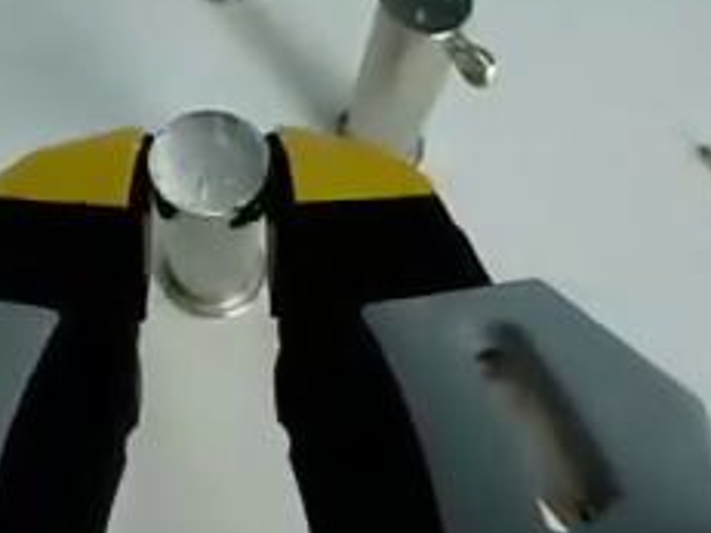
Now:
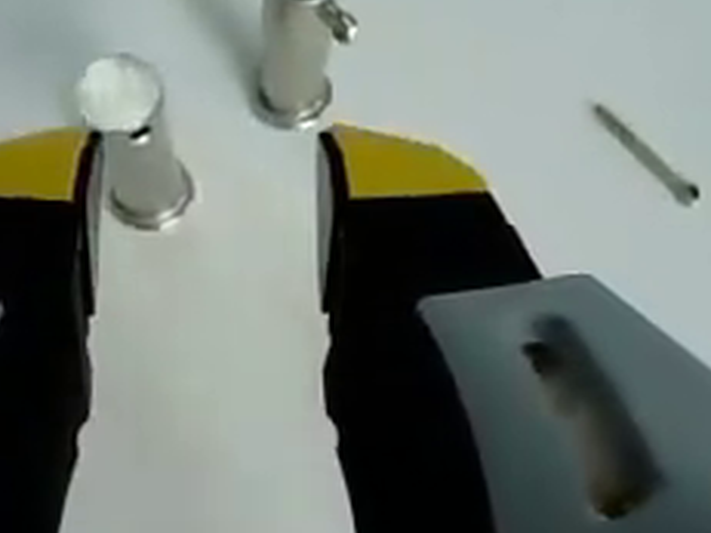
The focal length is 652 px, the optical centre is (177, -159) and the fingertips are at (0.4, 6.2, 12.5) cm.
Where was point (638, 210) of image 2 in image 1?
out of view
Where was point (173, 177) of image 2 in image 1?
[246, 260]
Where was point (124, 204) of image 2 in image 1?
[184, 287]
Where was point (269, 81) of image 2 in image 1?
[357, 133]
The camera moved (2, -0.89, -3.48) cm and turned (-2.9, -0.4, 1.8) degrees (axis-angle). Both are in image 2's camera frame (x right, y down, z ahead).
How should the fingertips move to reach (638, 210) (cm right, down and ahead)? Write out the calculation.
In image 1: out of view, so can't triangulate
Depth by eye: about 14.0 cm
Right of the camera: about 14.3 cm
Down from the camera: about 11.5 cm
Offset = (right, down, depth) - fingertips = (14.3, 11.5, 14.0) - (0.4, 6.2, 12.5) = (13.9, 5.3, 1.5) cm
Between the fingers? no
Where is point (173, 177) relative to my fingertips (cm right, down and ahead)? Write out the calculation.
In image 1: (246, 260)
Lens distortion: too large to triangulate
Depth by eye: about 15.5 cm
Right of the camera: about -0.1 cm
Down from the camera: about 8.8 cm
Offset = (right, down, depth) - fingertips = (-0.1, 8.8, 15.5) - (0.4, 6.2, 12.5) = (-0.5, 2.6, 3.0) cm
Between the fingers? no
